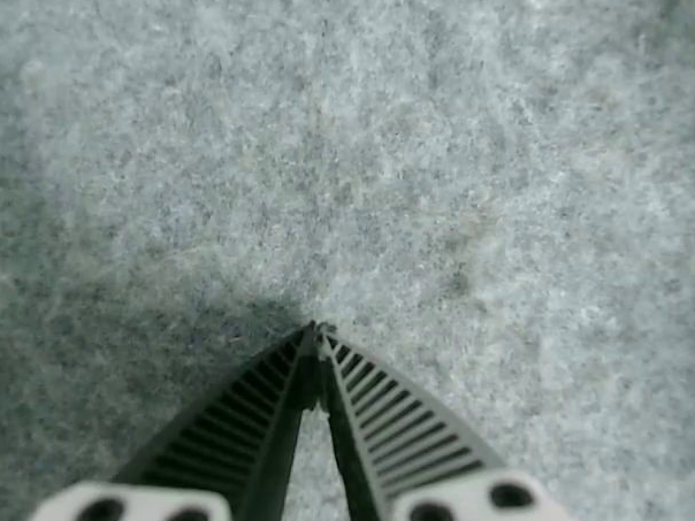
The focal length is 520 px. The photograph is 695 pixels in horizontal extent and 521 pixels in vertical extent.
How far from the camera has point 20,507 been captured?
13.1 centimetres

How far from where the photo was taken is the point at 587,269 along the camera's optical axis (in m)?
0.135

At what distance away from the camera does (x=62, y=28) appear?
0.139 m

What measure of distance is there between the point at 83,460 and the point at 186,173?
0.255ft

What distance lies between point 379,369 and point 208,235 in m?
0.060

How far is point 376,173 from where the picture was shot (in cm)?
13.7

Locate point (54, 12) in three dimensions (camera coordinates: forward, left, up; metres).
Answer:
(0.139, 0.079, 0.067)

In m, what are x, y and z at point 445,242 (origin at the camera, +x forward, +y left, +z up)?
(0.136, -0.026, 0.005)

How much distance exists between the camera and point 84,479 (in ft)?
0.428

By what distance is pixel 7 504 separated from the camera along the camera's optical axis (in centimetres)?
13.1

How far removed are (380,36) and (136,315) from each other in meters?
0.098

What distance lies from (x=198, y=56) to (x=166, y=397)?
8.9 cm

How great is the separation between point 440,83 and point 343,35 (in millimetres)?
29

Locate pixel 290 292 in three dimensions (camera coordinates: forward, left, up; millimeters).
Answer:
(135, 15, -8)

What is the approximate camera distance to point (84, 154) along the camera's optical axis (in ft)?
0.449

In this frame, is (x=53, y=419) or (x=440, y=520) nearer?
(x=440, y=520)

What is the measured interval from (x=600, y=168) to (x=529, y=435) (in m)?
0.072

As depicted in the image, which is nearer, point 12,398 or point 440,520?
point 440,520

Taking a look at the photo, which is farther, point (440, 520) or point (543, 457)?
point (543, 457)

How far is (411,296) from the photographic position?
0.135 meters

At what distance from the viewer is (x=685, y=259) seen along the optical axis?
135 millimetres
